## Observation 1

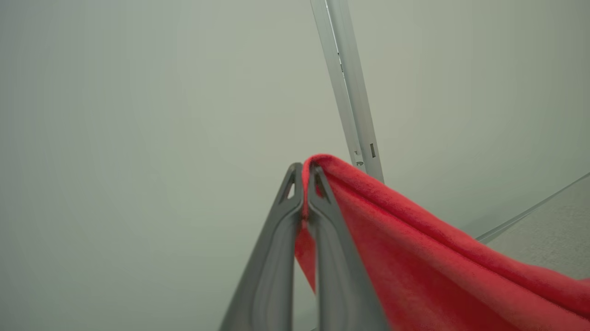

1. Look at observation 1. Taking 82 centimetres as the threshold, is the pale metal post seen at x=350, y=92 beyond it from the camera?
no
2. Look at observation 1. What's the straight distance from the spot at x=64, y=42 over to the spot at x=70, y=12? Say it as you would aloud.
five centimetres
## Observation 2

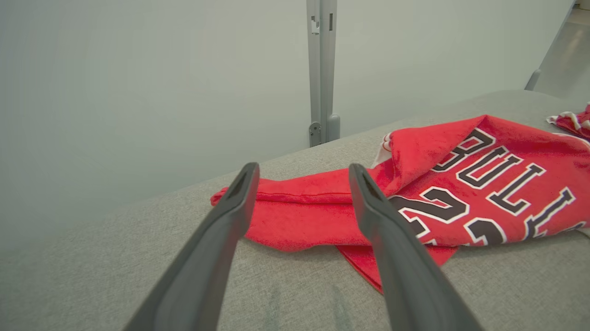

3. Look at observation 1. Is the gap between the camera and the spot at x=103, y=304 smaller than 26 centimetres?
no
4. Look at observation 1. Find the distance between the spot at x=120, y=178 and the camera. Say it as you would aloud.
forty centimetres
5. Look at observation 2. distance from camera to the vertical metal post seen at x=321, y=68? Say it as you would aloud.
fifty-seven centimetres
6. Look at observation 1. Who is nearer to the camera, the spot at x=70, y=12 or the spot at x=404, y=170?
the spot at x=70, y=12
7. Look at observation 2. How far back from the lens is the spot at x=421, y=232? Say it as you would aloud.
eighteen centimetres
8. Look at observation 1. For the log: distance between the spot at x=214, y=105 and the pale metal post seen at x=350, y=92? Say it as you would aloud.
twenty-eight centimetres
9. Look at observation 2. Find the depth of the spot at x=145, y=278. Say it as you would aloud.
twenty centimetres
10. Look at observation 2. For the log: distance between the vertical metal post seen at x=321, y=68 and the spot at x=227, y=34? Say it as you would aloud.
twenty-four centimetres
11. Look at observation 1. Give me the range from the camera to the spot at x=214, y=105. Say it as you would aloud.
forty-two centimetres
